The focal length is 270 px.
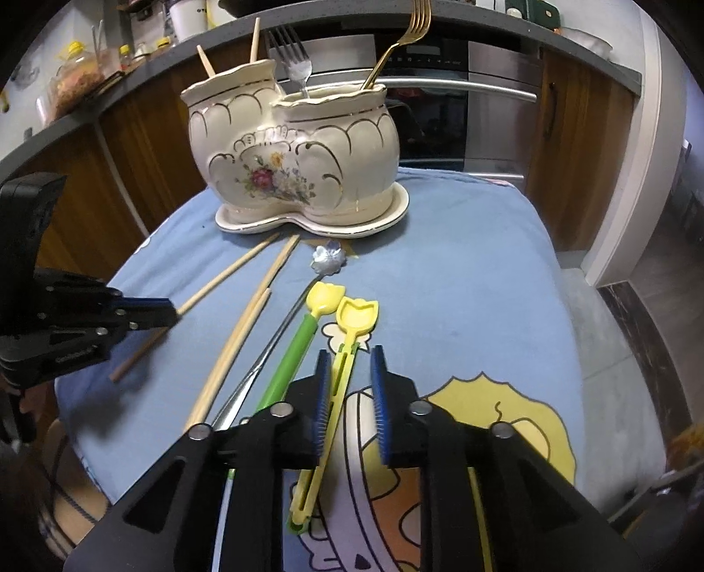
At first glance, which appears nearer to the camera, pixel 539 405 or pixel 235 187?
pixel 539 405

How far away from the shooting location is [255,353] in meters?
0.156

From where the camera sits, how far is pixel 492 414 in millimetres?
113

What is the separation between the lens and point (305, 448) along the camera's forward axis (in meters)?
0.065

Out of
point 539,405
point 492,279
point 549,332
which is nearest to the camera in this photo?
point 539,405

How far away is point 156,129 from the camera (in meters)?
0.418

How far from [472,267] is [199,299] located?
8.34 inches

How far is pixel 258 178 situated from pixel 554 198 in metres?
0.807

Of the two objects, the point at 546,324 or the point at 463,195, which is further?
the point at 463,195

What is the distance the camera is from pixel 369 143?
0.155 m

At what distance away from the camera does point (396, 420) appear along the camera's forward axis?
0.245 feet

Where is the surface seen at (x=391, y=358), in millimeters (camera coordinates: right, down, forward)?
(22, 40, 145)

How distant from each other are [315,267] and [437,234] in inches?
4.03

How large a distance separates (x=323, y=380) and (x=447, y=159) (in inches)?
23.53

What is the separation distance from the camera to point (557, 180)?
0.559m

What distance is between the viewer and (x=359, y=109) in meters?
0.142

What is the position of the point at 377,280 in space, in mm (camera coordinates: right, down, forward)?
(18, -4, 188)

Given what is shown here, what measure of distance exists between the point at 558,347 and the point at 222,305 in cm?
23.4

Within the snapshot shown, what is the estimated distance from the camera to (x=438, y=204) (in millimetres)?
239

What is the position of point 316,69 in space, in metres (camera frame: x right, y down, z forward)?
(-0.068, -0.413, 0.394)

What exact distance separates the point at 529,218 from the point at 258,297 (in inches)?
9.95

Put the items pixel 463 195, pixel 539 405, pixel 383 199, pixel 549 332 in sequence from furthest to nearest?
pixel 463 195
pixel 383 199
pixel 549 332
pixel 539 405

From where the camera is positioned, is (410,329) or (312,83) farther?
(312,83)
